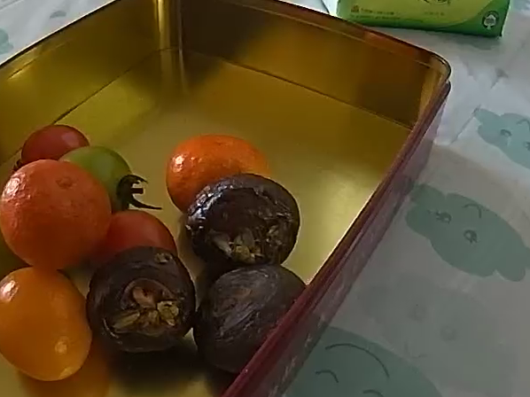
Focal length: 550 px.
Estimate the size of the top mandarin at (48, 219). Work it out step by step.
True size ≈ 3.6 cm
Endpoints: (21, 260), (83, 169)
Size in the image = √((83 - 21)² + (260 - 169)²) = 110 px
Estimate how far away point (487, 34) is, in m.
0.35
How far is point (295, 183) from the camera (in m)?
0.25
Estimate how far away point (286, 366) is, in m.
0.17
